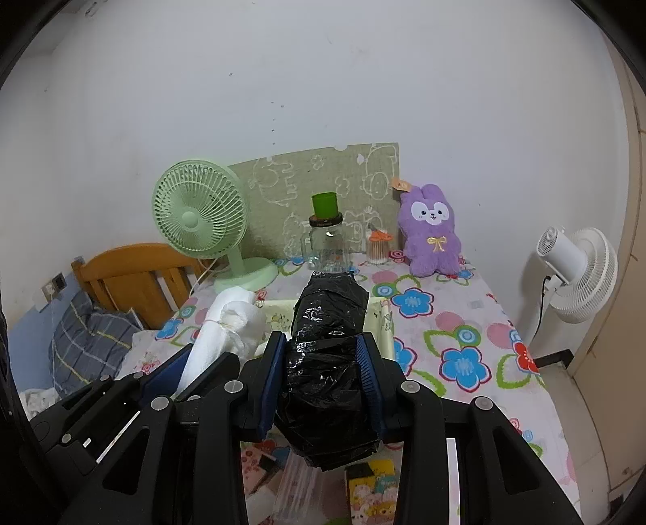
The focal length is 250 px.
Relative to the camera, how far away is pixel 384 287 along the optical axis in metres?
0.496

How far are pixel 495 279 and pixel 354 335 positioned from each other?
2.479 ft

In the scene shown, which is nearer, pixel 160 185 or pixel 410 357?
pixel 410 357

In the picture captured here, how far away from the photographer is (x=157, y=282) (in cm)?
79.2

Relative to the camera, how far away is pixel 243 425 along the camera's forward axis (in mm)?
62

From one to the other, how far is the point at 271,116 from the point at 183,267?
55.0cm

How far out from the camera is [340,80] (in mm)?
445

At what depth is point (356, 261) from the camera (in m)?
0.613

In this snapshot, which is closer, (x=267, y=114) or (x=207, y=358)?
(x=207, y=358)

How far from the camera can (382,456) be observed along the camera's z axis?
21.3cm

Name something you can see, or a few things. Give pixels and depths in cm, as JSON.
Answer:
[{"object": "flowered table", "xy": [456, 323], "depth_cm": 36.9}, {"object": "black bag roll", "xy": [329, 343], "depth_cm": 11.1}]

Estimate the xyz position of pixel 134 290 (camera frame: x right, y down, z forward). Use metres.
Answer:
(-0.760, 0.054, 0.803)

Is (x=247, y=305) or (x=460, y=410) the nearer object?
(x=460, y=410)

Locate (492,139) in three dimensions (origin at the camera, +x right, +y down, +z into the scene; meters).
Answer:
(0.442, -0.352, 0.454)

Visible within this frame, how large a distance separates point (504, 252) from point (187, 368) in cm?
80.3

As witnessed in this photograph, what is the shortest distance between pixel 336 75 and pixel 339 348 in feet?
1.961

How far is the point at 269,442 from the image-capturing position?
0.246m

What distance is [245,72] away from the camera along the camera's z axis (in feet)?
1.448
